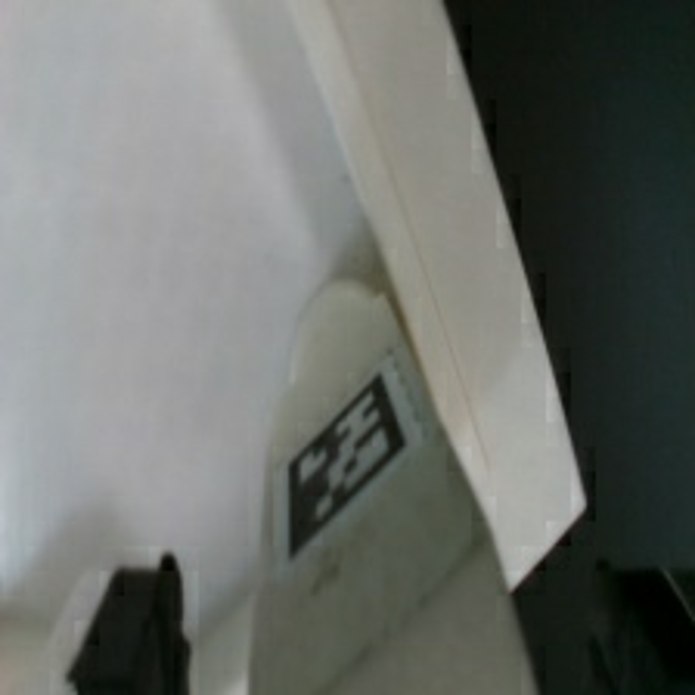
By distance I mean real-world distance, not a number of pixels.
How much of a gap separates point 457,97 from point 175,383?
88 millimetres

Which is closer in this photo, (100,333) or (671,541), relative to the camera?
(100,333)

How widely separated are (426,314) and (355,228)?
30 mm

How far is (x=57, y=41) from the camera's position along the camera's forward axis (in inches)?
4.80

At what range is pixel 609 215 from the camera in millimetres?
147

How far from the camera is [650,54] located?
0.14m

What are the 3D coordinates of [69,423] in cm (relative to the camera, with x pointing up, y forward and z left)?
(-1.3, 13.8, 8.0)

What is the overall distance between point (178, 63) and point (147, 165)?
0.056 feet

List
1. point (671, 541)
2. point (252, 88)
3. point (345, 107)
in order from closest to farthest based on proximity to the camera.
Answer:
point (345, 107) < point (252, 88) < point (671, 541)

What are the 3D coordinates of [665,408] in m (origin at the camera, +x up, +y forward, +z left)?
(-0.012, 0.159, -0.101)

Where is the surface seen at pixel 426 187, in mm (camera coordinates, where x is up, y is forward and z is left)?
(20, 112, -17)

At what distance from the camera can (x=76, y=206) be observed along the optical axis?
0.13m

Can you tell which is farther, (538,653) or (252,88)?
(538,653)

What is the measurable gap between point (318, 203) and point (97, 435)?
7.3 cm

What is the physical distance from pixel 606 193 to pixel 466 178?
59 millimetres

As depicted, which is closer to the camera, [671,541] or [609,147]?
[609,147]

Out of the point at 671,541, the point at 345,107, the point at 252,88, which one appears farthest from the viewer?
the point at 671,541

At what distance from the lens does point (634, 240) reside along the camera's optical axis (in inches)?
5.85

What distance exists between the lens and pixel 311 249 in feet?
0.45

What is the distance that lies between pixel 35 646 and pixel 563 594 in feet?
0.55

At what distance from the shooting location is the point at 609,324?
15.2cm

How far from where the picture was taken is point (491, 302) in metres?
0.12

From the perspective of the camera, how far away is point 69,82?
124mm
